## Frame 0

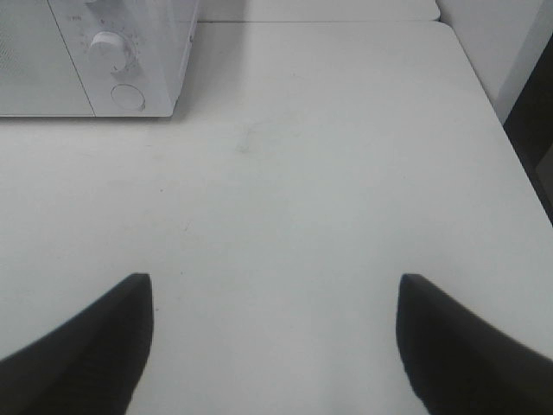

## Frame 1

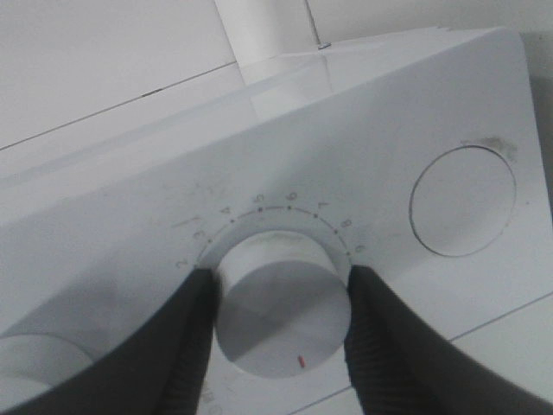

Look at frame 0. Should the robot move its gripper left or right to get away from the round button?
Right.
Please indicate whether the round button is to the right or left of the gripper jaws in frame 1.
Right.
